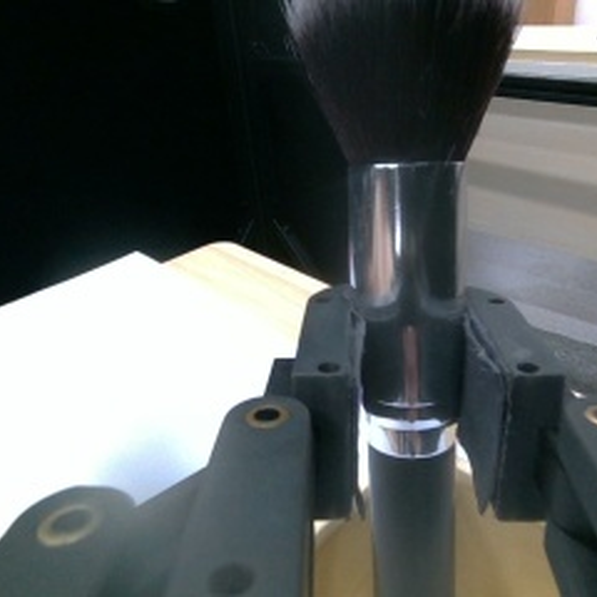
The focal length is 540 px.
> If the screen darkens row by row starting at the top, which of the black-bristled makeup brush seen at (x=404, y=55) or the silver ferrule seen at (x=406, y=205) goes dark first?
the black-bristled makeup brush
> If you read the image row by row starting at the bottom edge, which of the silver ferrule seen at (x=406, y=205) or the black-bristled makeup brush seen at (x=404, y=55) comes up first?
the silver ferrule
